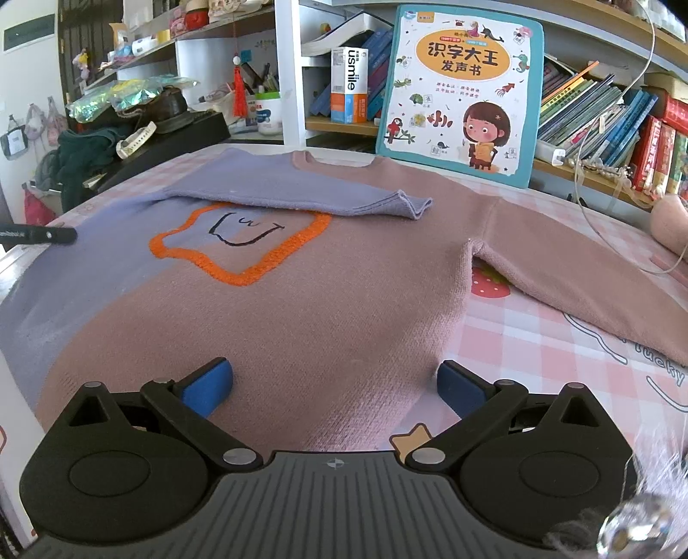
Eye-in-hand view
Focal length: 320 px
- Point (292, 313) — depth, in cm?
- 18.1cm
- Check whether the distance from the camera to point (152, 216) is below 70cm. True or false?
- True
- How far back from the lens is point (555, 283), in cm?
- 19.8cm
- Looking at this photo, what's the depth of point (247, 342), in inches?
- 6.3in
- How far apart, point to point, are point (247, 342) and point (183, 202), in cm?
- 24.1cm
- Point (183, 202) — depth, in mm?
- 326mm
